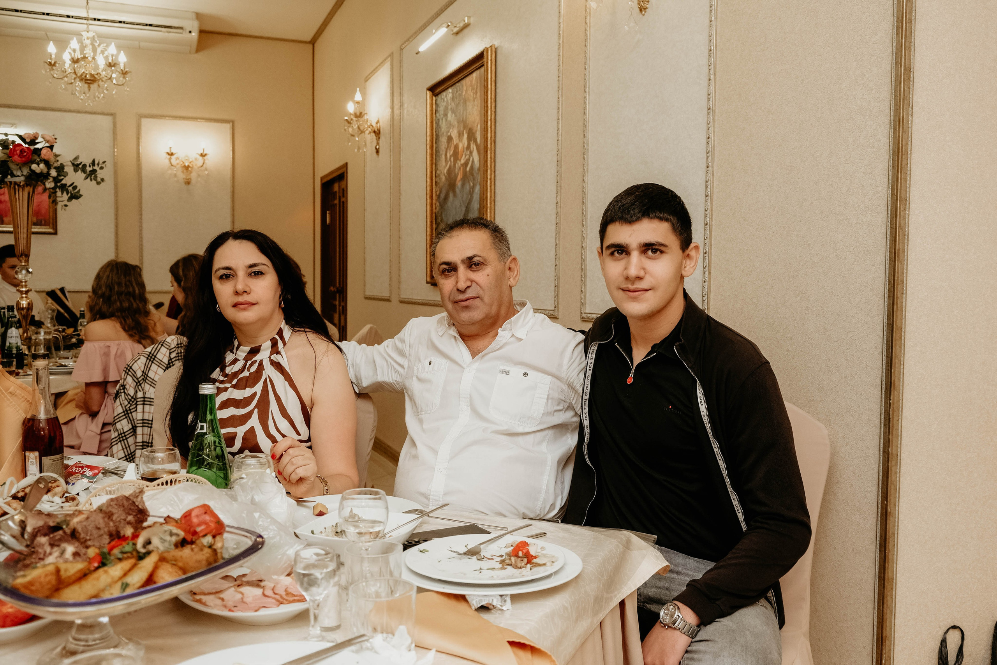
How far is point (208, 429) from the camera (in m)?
1.492
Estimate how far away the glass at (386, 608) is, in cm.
104.9
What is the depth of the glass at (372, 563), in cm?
118.5
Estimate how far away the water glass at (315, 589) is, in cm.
106.2
